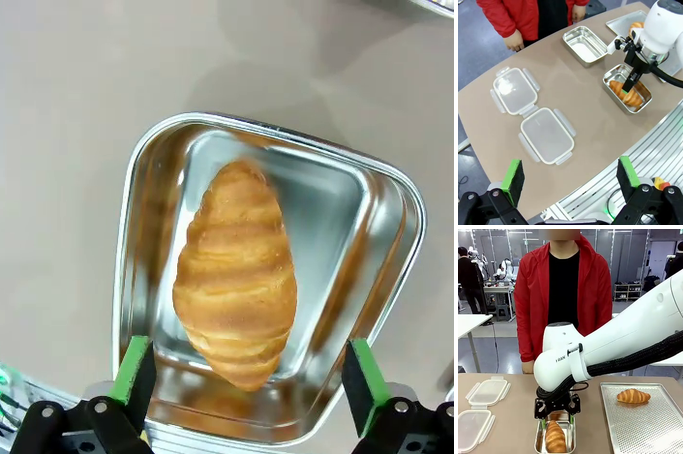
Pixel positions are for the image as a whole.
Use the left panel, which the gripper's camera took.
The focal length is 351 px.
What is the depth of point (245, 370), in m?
0.197
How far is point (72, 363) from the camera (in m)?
0.259
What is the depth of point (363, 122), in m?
0.172
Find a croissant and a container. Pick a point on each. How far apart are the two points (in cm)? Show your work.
Croissant: at (236, 272), depth ≈ 16.9 cm
Container: at (395, 218), depth ≈ 15.8 cm
Difference in the image plane ≈ 8.0 cm
Depth difference = 16.9 − 15.8 = 1.1 cm
Straight-line distance = √(difference in the image plane² + depth difference²) = √(8.0² + 1.1²) = 8.1 cm
